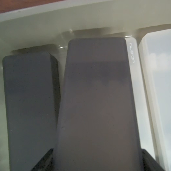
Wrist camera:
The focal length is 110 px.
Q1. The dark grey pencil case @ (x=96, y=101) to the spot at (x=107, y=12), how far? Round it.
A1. Estimated: 0.10 m.

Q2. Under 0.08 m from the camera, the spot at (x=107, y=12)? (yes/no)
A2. No

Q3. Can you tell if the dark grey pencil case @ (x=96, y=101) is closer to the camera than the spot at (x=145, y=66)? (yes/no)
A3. Yes

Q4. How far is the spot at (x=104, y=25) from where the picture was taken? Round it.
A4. Maybe 0.15 m.

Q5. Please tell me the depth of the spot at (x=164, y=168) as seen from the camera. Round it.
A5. Somewhere near 0.13 m.

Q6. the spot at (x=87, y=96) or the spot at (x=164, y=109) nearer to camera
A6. The closer one is the spot at (x=87, y=96).

